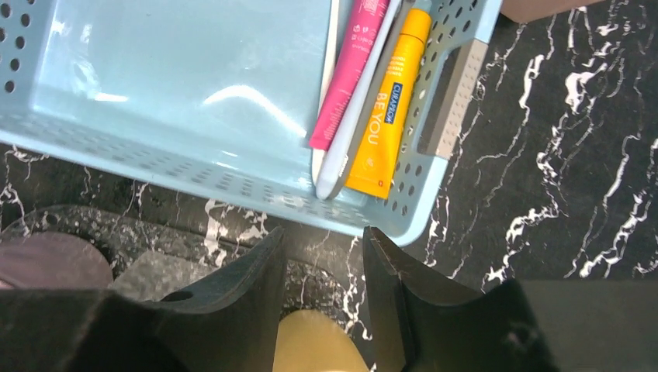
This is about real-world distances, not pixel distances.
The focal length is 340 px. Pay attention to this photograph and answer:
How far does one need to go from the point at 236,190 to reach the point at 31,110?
0.541ft

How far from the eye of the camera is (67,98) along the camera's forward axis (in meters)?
0.24

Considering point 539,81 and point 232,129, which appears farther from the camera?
point 539,81

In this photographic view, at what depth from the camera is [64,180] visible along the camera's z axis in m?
0.25

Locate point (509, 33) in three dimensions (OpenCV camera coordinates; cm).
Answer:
(16.5, -14.3, 30.6)

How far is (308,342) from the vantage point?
0.766ft

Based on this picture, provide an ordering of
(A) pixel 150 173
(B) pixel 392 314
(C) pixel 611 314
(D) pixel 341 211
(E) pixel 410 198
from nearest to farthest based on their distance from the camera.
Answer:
1. (C) pixel 611 314
2. (B) pixel 392 314
3. (A) pixel 150 173
4. (E) pixel 410 198
5. (D) pixel 341 211

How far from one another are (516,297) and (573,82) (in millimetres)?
382

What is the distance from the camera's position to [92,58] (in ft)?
0.80

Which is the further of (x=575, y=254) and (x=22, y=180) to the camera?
(x=575, y=254)

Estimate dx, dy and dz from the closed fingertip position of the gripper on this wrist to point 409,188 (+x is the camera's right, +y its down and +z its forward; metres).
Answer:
(0.064, -0.018, 0.090)

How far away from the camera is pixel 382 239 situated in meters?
0.12

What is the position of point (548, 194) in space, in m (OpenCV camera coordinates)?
(0.223, 0.006, 0.340)

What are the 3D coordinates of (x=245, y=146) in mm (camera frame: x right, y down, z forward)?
(-68, -35, 273)

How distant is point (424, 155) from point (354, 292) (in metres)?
0.15

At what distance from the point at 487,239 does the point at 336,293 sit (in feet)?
0.52

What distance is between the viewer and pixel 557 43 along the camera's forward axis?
31.8 centimetres

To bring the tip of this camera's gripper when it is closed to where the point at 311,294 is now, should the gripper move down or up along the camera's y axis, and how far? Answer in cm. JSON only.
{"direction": "down", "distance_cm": 7.8}

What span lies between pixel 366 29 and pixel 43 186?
27.0 cm

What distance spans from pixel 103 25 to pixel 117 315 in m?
0.28

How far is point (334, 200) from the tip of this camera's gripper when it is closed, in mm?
139

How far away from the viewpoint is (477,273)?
33.7cm

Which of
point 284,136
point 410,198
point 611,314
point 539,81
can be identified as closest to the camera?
point 611,314

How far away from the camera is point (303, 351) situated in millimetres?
222

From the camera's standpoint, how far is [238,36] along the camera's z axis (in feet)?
0.85

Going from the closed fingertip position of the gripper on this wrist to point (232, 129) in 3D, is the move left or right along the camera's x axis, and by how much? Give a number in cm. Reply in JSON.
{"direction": "left", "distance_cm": 7.0}

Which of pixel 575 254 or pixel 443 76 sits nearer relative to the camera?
pixel 443 76
